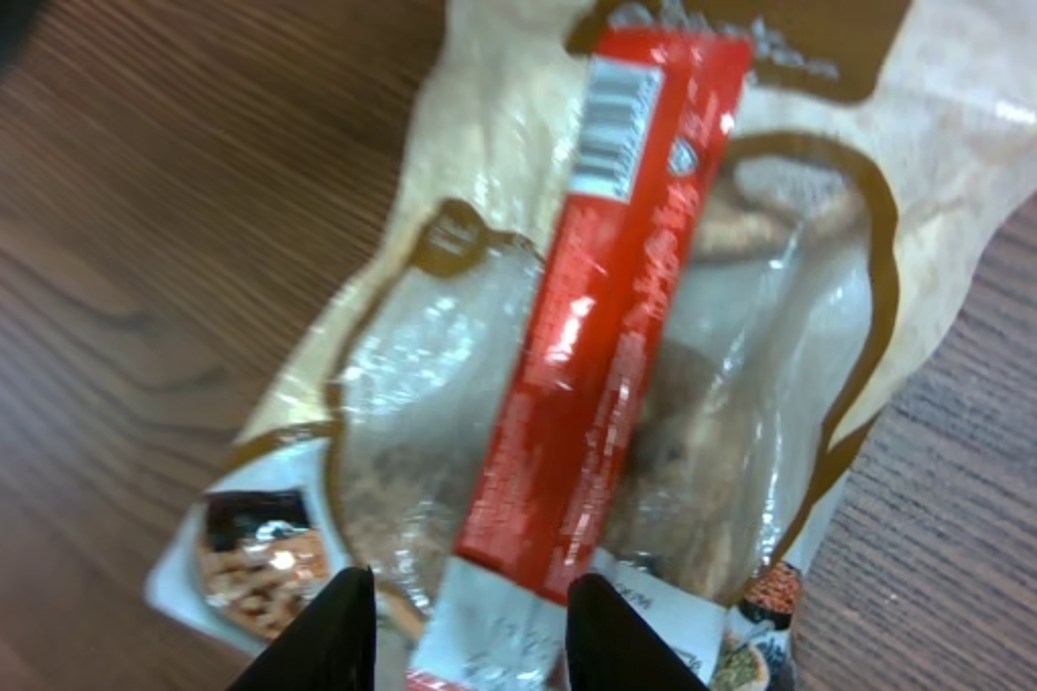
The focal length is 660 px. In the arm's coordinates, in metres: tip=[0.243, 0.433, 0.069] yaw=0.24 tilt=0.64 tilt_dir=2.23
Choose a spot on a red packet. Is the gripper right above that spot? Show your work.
Red packet: at (486, 683)
Spot straight below the gripper: (539, 561)
Gap right in the picture ~ -0.011 m
Gap up in the picture ~ -0.025 m
Picture right, in the arm's axes = (cos(yaw), sin(yaw)) = (cos(0.24), sin(0.24)) = (0.971, 0.238)
Picture up, in the arm's axes = (-sin(yaw), cos(yaw)) = (-0.238, 0.971)
Move = gap right * picture right + gap up * picture up = -0.011 * (0.971, 0.238) + (-0.025) * (-0.238, 0.971) = (-0.005, -0.027) m
Goal = tip + move = (0.243, 0.433) + (-0.005, -0.027) = (0.238, 0.406) m
Distance to move = sqrt((-0.005)**2 + (-0.027)**2) = 0.027 m
Lined up (within 0.02 m)? 0.027 >= 0.02, so no
